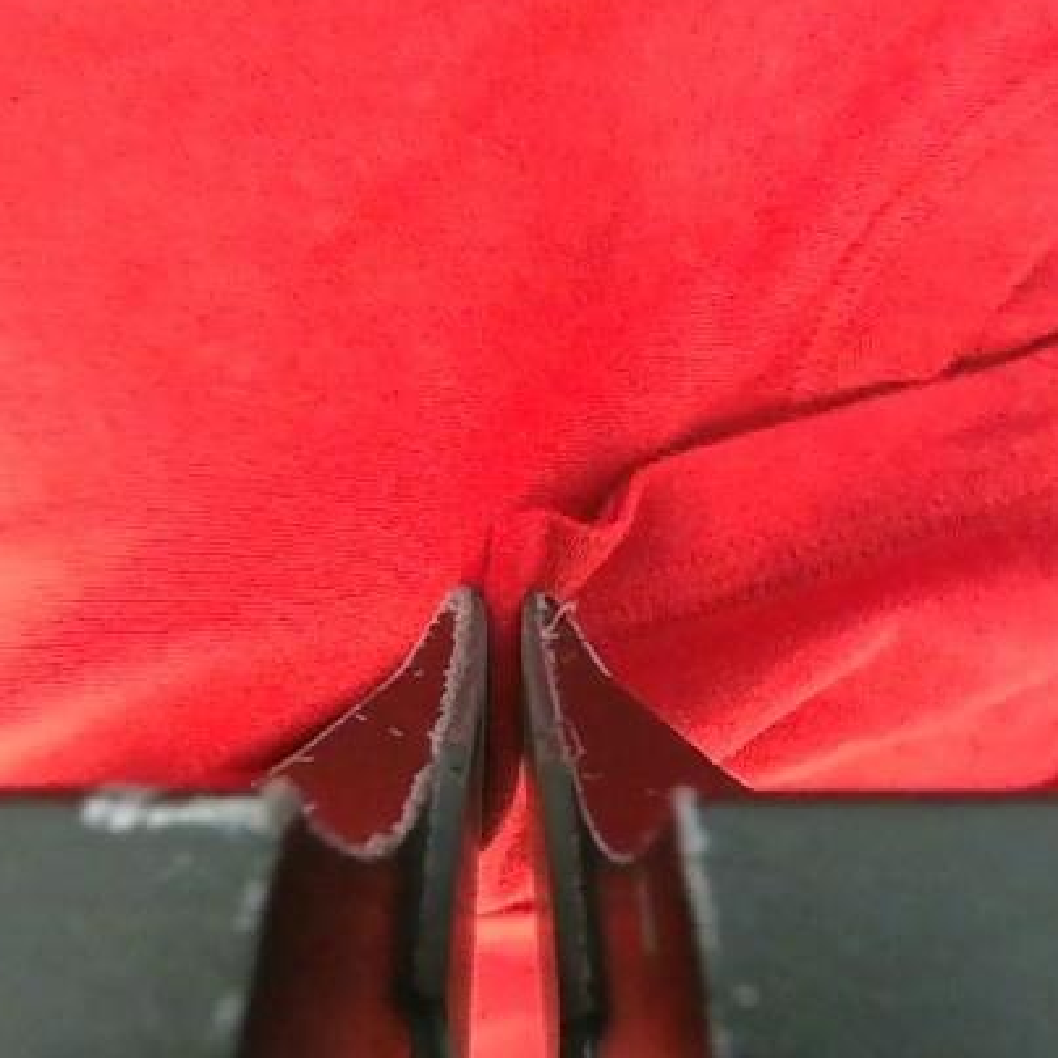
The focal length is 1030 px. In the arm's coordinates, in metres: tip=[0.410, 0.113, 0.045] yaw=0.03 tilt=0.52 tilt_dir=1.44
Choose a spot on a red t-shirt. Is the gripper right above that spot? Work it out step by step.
Red t-shirt: pixel (208, 257)
Spot straight below the gripper: (491, 557)
Error right in the image ≈ -0.043 m
Error up in the image ≈ 0.048 m
Image right, in the arm's axes = (cos(yaw), sin(yaw)) = (cos(0.03), sin(0.03)) = (1.000, 0.030)
Image up, in the arm's axes = (-sin(yaw), cos(yaw)) = (-0.030, 1.000)
Move = error right × image right + error up × image up = -0.043 × (1.000, 0.030) + 0.048 × (-0.030, 1.000) = (-0.044, 0.047) m
Goal = tip + move = (0.410, 0.113) + (-0.044, 0.047) = (0.366, 0.160) m
Length of the move = √((-0.044)² + 0.047²) = 0.064 m
Lined up (within 0.02 m)? 0.064 ≥ 0.02, so no
